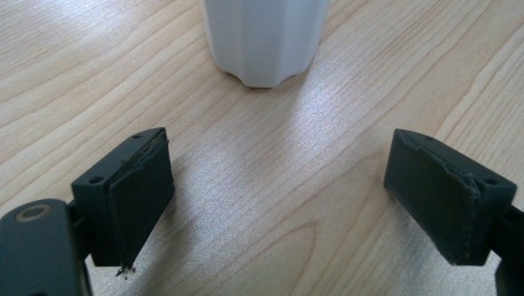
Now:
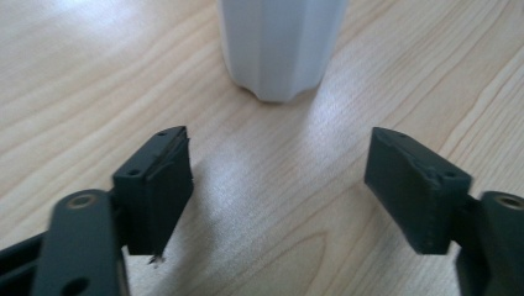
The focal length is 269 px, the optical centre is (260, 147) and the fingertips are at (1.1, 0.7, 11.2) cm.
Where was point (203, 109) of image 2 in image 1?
[186, 96]
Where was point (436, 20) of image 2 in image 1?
[429, 4]
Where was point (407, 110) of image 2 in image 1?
[400, 95]
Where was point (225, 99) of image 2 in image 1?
[210, 85]
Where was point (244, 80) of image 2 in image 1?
[229, 68]
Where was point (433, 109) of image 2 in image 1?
[427, 93]
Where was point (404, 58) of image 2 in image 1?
[397, 43]
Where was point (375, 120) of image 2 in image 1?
[367, 105]
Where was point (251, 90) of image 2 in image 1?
[237, 76]
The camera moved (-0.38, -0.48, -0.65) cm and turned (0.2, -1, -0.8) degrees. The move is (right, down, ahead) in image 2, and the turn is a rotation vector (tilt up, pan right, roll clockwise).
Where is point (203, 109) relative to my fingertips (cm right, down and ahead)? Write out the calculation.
In image 1: (186, 96)
Lens distortion: small
With the camera's turn undone = (186, 96) rotated by (-0.2, 1, 0.8) degrees = (192, 96)
Disparity in y = 96 − 109 = -13 px
Pixels from centre = 96 − 147 = -51 px
Depth = (focal length × move down − pixels from centre × move ahead) / disparity = (269 × (-0.48) − (-51) × (-0.65)) / (-13) = (-129.12 − 33.15) / (-13) = -162.27 / (-13) = 12.5 cm
Right of the camera = (x − centre x) × depth / focal length = (203 − 260) × 12.5 / 269 = -2.6 cm
Down from the camera = (y − centre y) × depth / focal length = (109 − 147) × 12.5 / 269 = -1.8 cm
From the fingertips = (right, down, depth) − fingertips = (-2.6, -1.8, 12.5) − (1.1, 0.7, 11.2) = (-3.7, -2.5, 1.3) cm
Between the fingers? no
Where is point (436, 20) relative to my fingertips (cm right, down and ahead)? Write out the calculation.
In image 1: (429, 4)
Lens distortion: small
With the camera's turn undone = (429, 4) rotated by (-0.2, 1, 0.8) degrees = (437, 6)
Disparity in y = 6 − 20 = -14 px
Pixels from centre = 6 − 147 = -141 px
Depth = (focal length × move down − pixels from centre × move ahead) / disparity = (269 × (-0.48) − (-141) × (-0.65)) / (-14) = (-129.12 − 91.65) / (-14) = -220.77 / (-14) = 15.8 cm
Right of the camera ≈ 10.5 cm
Down from the camera ≈ -7.6 cm
From the fingertips = (right, down, depth) − fingertips = (10.5, -7.6, 15.8) − (1.1, 0.7, 11.2) = (9.4, -8.3, 4.6) cm
Between the fingers? no
